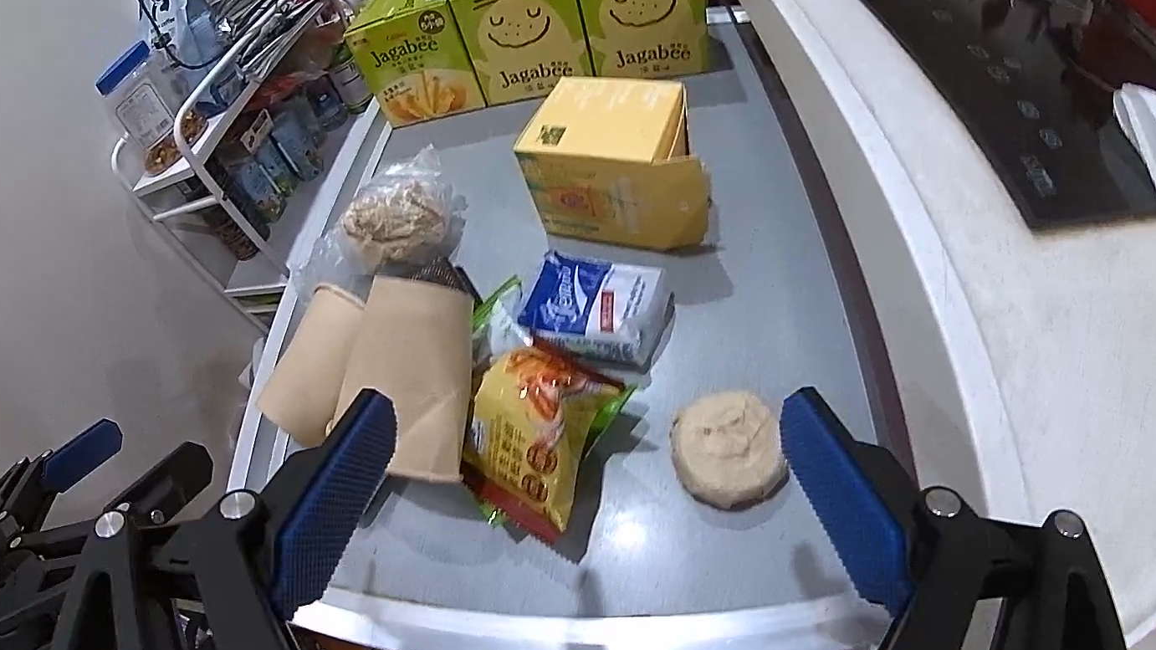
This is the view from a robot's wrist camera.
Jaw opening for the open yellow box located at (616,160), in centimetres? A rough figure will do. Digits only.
10

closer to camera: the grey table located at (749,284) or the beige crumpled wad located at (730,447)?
beige crumpled wad

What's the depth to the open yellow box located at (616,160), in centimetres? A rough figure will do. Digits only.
27

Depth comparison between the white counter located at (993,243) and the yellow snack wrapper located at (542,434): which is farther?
yellow snack wrapper

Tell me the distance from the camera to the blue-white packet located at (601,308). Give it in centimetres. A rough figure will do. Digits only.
26

